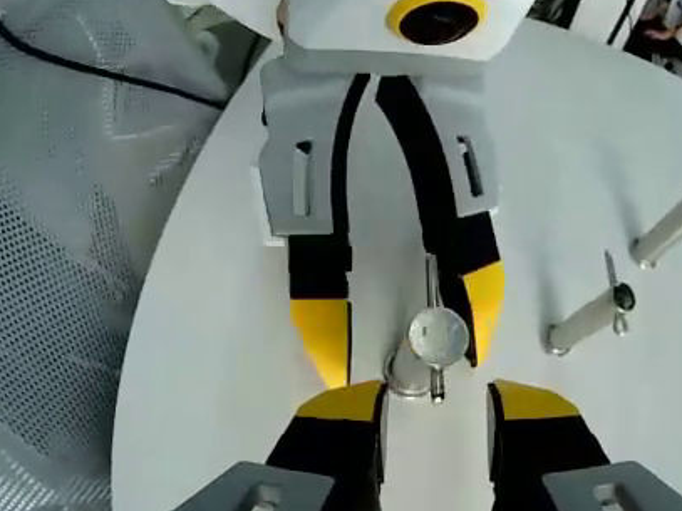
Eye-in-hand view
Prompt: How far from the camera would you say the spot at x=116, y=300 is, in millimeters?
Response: 214 mm or so.

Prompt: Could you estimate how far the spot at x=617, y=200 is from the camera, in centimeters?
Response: 20.6 cm or so.

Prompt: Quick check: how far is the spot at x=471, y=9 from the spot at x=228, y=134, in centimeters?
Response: It comes to 20.6 cm.

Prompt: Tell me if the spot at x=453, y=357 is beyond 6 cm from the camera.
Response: Yes.

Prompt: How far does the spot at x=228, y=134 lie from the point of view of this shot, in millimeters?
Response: It's about 242 mm away.

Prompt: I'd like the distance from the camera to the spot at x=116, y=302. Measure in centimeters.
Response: The depth is 21.4 cm.

